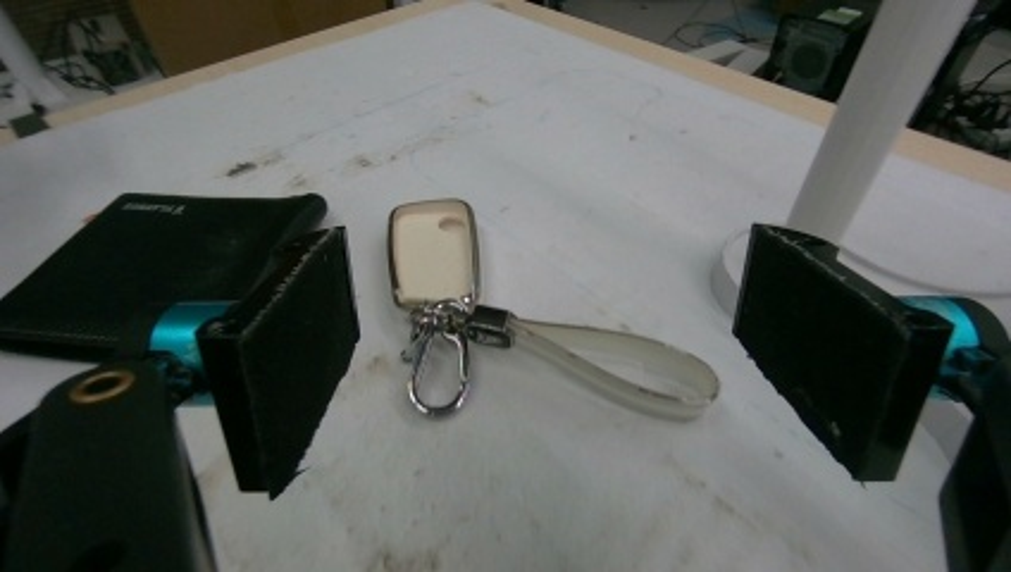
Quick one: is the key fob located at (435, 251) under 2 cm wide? Nope.
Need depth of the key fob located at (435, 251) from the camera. About 22.6 cm.
